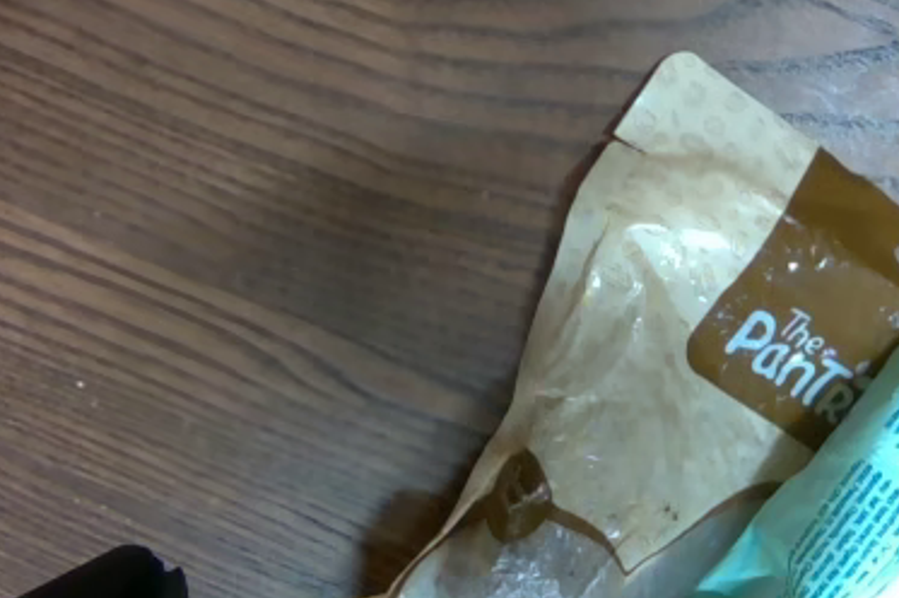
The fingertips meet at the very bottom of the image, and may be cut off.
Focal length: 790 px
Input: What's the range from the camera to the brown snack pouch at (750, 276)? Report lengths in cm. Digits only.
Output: 18.3
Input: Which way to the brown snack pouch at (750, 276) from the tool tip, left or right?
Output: right
